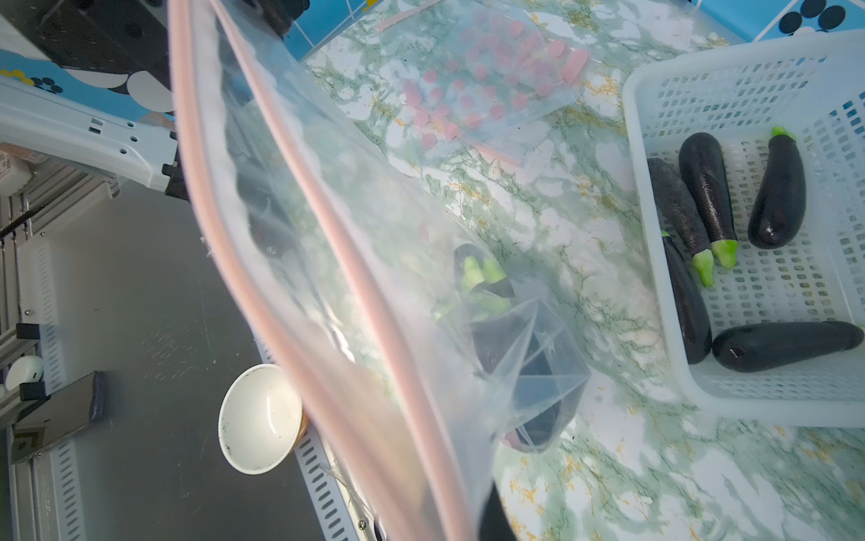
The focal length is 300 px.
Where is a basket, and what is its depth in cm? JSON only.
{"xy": [791, 83], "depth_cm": 34.5}
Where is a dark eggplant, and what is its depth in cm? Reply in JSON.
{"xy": [752, 348], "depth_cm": 30.6}
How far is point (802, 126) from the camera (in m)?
0.372
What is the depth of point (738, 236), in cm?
37.9
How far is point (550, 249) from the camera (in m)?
0.417
